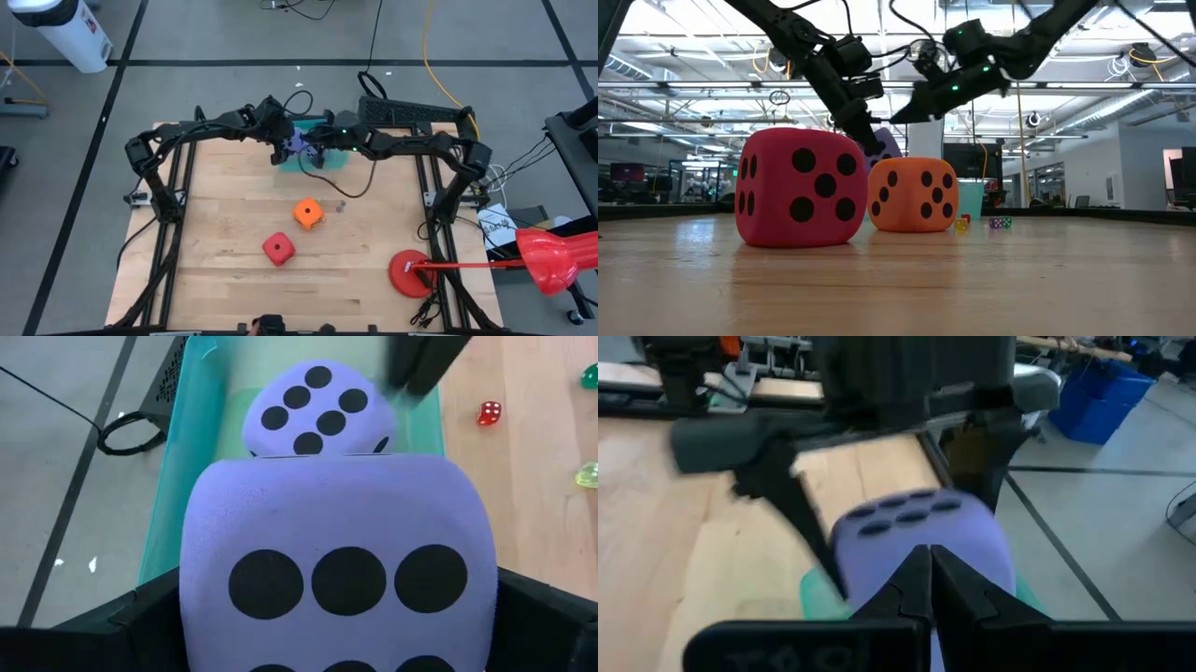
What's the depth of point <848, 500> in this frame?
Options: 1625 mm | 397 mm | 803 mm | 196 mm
397 mm
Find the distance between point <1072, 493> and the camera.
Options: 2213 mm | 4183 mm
2213 mm
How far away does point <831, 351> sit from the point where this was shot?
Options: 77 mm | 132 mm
132 mm
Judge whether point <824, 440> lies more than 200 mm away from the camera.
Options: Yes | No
No
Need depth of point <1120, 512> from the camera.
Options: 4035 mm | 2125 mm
2125 mm
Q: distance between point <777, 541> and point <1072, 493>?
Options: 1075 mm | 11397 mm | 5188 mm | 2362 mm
2362 mm
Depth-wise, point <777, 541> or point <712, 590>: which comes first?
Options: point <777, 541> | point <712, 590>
point <712, 590>
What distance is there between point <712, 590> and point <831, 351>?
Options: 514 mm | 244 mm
244 mm
